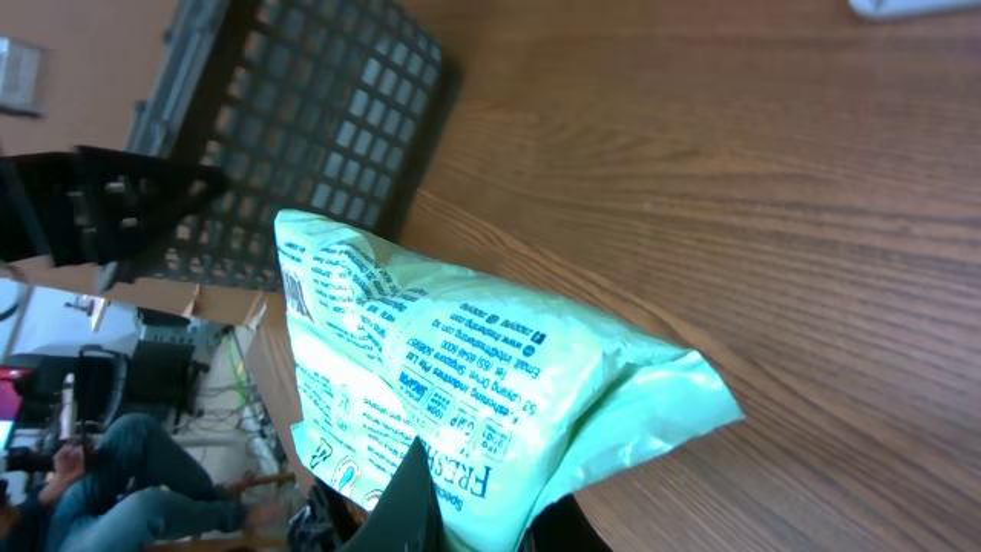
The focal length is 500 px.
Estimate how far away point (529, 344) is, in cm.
7.7
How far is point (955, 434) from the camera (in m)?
0.239
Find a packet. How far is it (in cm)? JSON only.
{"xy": [543, 397], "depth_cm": 7.2}
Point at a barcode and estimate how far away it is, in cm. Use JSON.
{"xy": [292, 281], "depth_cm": 11.2}
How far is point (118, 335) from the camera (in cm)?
327.1
